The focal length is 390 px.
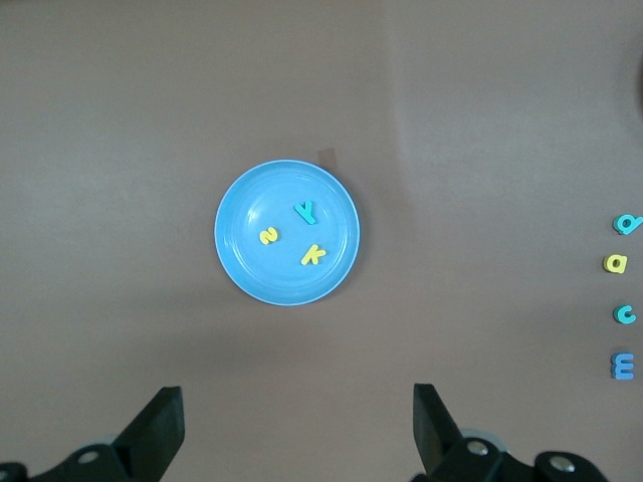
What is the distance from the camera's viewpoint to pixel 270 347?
0.566 m

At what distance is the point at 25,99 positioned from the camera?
55.9cm

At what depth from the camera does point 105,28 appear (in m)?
0.545

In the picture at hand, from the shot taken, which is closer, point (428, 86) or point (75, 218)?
point (428, 86)

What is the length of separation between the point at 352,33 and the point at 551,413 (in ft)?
1.973

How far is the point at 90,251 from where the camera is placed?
57.1 cm

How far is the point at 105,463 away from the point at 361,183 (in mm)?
477

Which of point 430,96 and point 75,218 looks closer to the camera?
point 430,96

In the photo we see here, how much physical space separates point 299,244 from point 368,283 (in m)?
0.111

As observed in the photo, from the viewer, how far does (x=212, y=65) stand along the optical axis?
0.541 meters

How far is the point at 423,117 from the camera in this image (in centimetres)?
53.1

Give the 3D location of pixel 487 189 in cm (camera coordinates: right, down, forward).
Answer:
(22.4, -7.7, 53.3)

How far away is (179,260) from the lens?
564mm

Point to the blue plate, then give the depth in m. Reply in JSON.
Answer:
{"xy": [245, 276], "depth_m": 0.547}

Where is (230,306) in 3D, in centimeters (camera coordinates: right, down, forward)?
(-13.7, 8.9, 56.5)

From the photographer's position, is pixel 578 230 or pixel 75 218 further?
pixel 75 218

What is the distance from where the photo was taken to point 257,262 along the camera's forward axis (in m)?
0.551

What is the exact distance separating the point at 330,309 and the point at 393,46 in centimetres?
37.4
